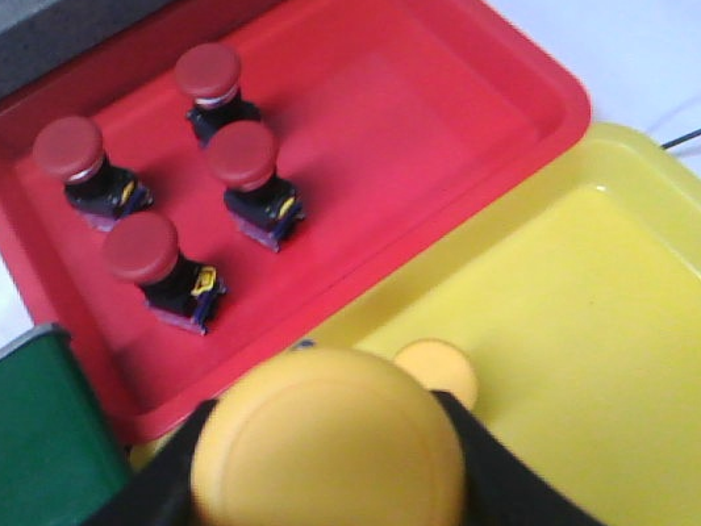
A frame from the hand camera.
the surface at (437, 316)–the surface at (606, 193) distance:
12.2 cm.
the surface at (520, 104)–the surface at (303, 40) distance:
15.8 cm.
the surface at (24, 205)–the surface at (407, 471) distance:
38.9 cm.
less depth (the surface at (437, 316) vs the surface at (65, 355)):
The surface at (65, 355).
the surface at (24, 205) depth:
40.5 cm.
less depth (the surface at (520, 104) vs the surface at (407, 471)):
The surface at (407, 471).
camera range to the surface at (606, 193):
38.0 cm.
